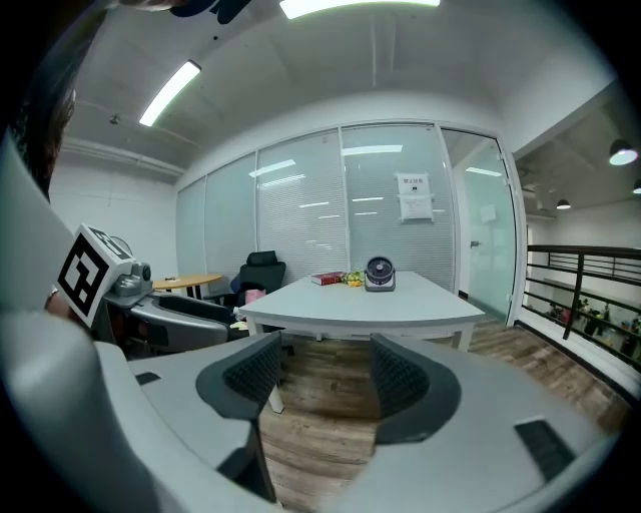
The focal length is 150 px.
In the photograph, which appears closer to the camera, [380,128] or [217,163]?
[380,128]

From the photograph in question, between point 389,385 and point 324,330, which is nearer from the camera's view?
point 389,385

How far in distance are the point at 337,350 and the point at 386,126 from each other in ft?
8.080

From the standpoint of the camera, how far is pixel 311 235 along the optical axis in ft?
5.228

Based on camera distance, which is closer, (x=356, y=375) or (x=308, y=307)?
(x=308, y=307)

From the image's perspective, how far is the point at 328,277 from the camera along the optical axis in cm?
107.1

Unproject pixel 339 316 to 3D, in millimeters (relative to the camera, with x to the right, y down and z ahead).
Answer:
(57, 203, 544)

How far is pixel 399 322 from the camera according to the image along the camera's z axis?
0.455 meters

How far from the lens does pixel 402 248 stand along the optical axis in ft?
4.510

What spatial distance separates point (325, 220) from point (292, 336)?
1400 millimetres

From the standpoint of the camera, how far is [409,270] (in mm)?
1372

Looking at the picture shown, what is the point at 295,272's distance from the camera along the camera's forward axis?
1673 mm

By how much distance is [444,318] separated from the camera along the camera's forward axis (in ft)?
1.350

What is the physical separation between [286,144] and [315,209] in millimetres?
983

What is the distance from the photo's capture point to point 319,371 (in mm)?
1125

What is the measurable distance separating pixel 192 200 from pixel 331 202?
2.537m

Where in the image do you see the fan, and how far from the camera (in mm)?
(380, 274), 798 mm

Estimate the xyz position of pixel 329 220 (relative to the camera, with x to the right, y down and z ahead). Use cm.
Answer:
(5.6, -42.0, 153.3)
